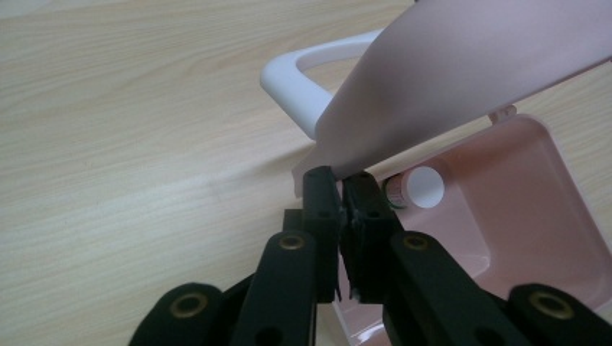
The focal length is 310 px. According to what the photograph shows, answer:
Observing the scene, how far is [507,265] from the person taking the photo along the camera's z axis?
0.340 m

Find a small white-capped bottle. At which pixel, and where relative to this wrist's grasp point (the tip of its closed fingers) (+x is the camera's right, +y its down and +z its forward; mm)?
[419, 188], offset (97, 7, 182)

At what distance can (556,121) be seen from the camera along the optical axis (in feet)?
1.373

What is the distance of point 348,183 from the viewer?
102 mm

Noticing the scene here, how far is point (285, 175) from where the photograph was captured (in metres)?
0.331

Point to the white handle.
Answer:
[303, 80]

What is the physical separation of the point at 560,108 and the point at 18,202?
632 mm

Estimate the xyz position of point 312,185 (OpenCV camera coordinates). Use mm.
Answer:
(2, 4, 97)

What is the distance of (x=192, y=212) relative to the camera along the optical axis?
1.006 ft

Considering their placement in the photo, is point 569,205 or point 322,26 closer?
point 569,205

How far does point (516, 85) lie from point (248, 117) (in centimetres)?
29.2

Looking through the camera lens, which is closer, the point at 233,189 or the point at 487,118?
the point at 233,189

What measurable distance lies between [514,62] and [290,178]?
10.94 inches

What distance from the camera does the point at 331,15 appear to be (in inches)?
14.69

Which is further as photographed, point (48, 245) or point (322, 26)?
point (322, 26)

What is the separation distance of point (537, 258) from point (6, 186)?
1.642 feet

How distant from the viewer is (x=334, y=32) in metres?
0.370

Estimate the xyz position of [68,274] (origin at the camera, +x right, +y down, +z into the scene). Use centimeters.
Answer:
(-21.2, 9.1, 27.7)

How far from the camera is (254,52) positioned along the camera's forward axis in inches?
13.65
